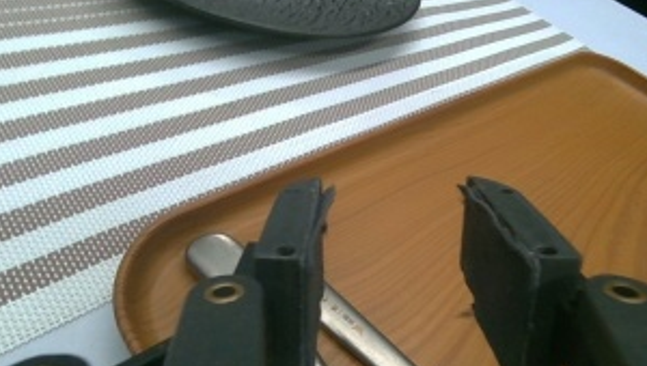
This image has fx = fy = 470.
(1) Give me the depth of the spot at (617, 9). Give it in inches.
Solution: 19.2 inches
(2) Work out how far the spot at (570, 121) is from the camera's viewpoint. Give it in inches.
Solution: 11.1 inches
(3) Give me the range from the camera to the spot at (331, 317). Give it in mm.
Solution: 149 millimetres
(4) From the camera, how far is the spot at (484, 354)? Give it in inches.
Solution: 6.1 inches
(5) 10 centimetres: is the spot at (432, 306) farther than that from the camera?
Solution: Yep
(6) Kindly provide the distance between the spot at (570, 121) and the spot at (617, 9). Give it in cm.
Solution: 30.3 centimetres
